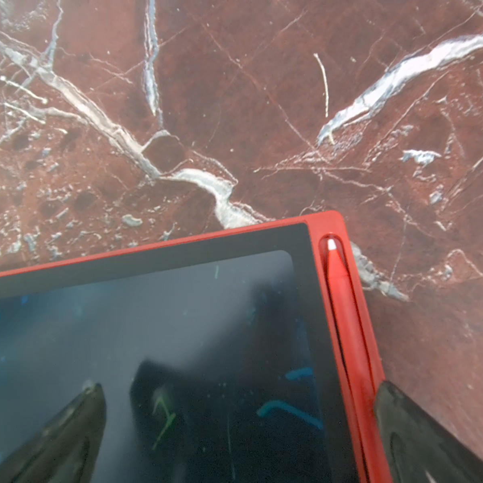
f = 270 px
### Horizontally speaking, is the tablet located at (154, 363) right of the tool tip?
No.

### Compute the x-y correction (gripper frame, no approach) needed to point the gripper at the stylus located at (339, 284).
Move the gripper 41 millimeters right and 24 millimeters up.

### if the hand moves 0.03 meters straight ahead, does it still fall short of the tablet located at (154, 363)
No.

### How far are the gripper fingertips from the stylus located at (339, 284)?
About 54 millimeters from the stylus located at (339, 284).

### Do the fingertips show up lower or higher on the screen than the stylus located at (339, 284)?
The fingertips are lower in the picture.

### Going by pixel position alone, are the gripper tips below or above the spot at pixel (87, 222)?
The gripper tips appear below the spot at pixel (87, 222) in the image.

